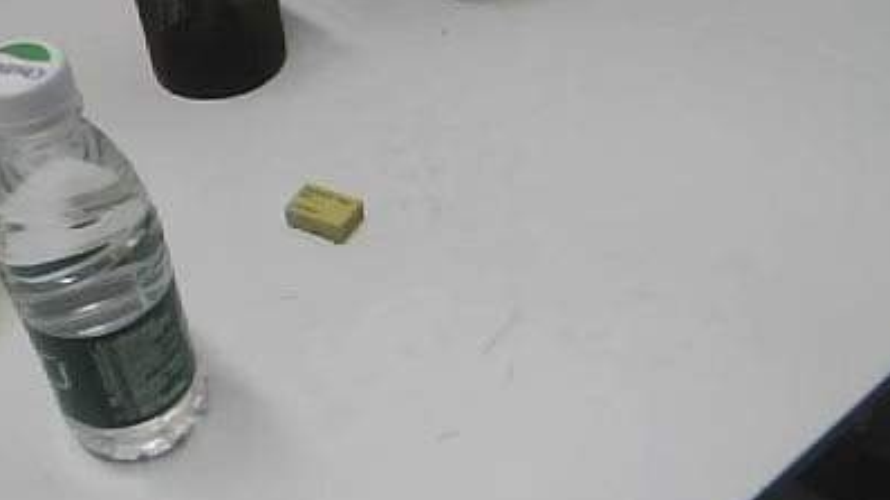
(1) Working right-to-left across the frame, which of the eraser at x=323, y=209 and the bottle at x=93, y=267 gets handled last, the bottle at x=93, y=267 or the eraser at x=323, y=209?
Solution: The bottle.
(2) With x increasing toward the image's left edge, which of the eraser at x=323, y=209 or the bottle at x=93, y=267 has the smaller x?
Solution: The eraser.
